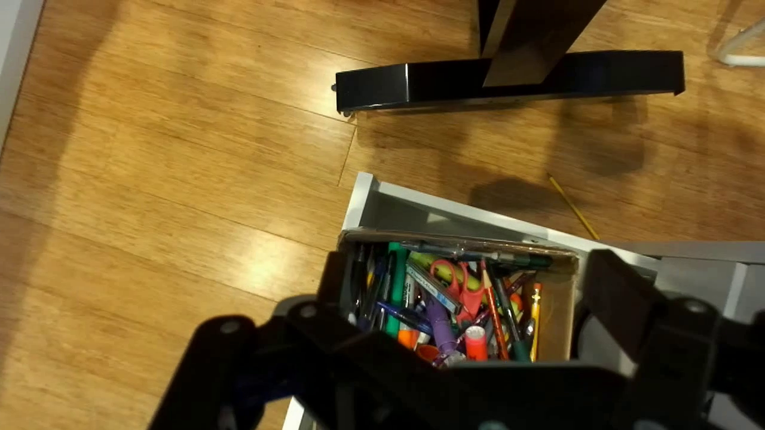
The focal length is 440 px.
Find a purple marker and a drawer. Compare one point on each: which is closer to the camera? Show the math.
Purple marker: at (434, 308), depth ≈ 40.8 cm
Drawer: at (389, 208), depth ≈ 50.2 cm
Comparison: 40.8 < 50.2
Answer: purple marker
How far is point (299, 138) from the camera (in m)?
0.964
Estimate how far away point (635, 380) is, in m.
0.080
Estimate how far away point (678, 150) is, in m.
0.880
